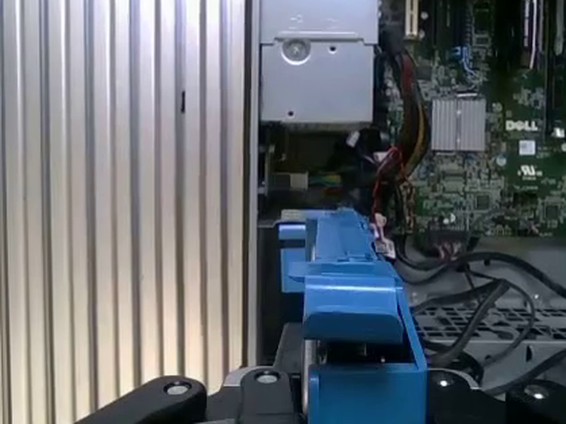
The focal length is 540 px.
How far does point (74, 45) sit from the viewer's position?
1.495 ft

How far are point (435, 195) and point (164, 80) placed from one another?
25.1 centimetres

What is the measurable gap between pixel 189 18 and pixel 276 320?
278 millimetres

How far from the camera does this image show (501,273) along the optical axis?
45.6 centimetres

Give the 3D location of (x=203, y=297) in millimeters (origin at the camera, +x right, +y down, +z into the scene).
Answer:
(-70, 75, 477)

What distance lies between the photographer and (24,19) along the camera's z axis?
0.45 m

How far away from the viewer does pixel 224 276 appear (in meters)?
0.47

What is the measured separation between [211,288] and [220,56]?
7.98 inches

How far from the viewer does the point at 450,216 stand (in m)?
0.44

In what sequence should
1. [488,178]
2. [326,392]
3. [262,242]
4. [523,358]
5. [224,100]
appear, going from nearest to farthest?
[326,392] → [262,242] → [523,358] → [488,178] → [224,100]

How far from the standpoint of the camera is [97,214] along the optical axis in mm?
469

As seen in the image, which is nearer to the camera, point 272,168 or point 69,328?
point 272,168

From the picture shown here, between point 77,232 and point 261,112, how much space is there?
252 millimetres

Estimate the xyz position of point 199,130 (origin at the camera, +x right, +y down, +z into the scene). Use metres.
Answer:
(-0.072, -0.071, 0.465)

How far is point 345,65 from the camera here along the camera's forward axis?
0.29m

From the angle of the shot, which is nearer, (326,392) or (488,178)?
(326,392)

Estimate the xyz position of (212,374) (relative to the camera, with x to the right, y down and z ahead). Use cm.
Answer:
(-6.1, 14.2, 47.9)

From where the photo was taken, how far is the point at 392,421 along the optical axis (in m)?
0.11

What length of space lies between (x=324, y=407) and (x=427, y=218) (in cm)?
35.1

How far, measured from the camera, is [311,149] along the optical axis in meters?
0.43

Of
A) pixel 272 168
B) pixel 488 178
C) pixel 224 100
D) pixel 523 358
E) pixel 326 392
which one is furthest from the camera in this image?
pixel 224 100

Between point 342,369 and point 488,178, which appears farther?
point 488,178

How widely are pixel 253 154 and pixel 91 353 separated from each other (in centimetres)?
28.6
